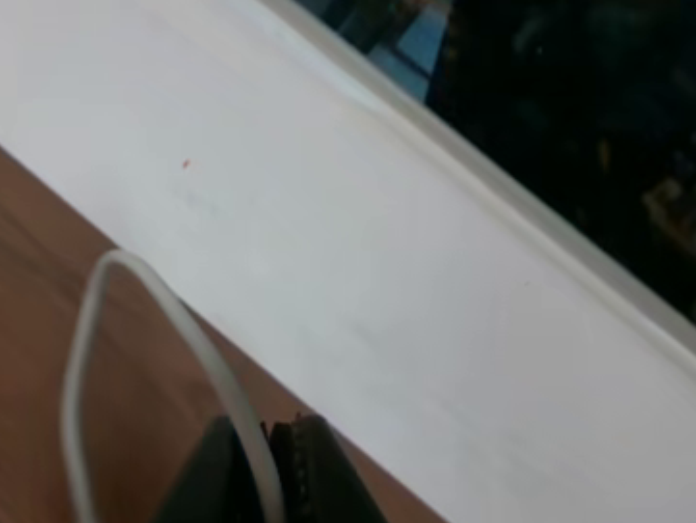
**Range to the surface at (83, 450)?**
59.0 cm or so.

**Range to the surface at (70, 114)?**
71.3 cm or so.

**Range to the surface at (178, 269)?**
77.2 cm or so.

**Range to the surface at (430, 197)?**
64.5 cm or so.

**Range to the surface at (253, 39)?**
61.6 cm or so.

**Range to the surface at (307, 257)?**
71.3 cm or so.

